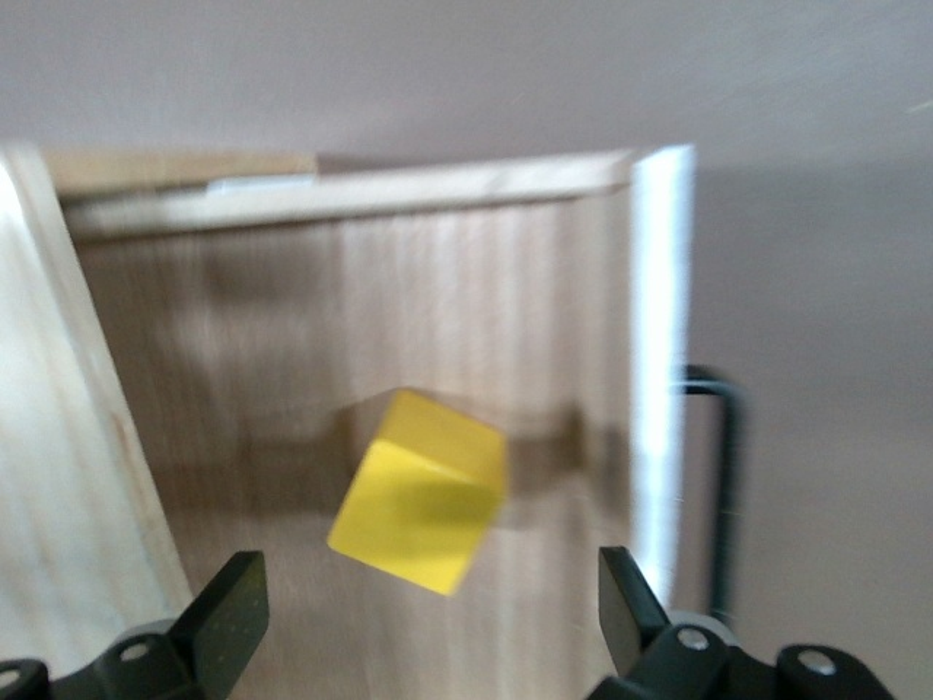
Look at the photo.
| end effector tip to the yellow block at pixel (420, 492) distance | 2.5 centimeters |
